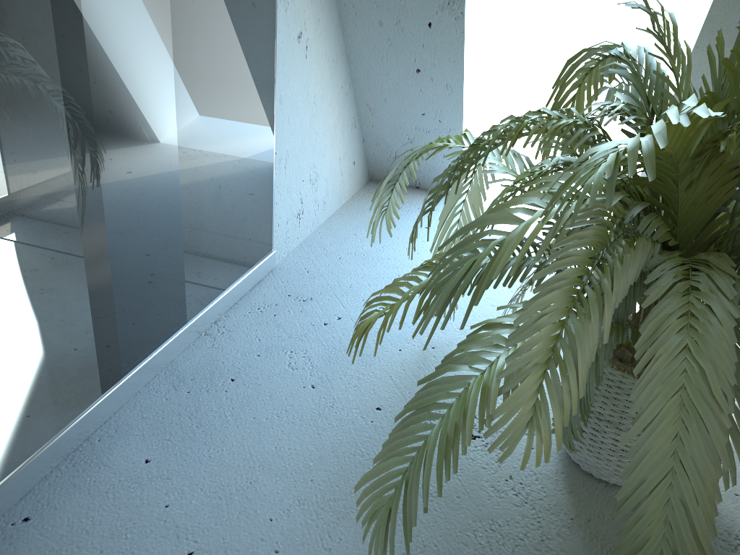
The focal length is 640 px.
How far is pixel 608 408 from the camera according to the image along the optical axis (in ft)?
3.88

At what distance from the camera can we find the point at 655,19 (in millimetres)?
1047

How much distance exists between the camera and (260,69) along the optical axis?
166 centimetres

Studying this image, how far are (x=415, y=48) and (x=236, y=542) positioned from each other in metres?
1.65

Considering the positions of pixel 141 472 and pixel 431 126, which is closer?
pixel 141 472

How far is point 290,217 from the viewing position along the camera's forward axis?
6.80 feet

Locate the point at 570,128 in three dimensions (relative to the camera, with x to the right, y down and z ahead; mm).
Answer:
(325, -241, 1038)

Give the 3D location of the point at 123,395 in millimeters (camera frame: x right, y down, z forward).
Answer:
(-522, 251, 1361)

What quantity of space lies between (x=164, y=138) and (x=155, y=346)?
0.47 metres

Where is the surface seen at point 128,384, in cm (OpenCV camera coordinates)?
(-52, 23, 137)

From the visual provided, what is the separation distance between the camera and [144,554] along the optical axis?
104 centimetres

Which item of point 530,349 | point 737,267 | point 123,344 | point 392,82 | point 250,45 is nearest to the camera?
point 530,349

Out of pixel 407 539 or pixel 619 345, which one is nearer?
pixel 407 539

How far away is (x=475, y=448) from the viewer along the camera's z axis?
134 cm

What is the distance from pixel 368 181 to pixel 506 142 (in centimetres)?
187

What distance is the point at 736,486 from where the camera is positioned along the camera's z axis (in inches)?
51.2

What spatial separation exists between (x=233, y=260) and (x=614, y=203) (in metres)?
1.09

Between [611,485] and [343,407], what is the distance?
573 millimetres

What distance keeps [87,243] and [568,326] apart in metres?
0.84

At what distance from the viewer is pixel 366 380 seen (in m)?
1.52

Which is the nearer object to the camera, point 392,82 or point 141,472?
point 141,472

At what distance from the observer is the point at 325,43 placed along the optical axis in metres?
2.05

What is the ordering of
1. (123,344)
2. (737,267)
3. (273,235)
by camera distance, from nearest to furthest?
(737,267), (123,344), (273,235)
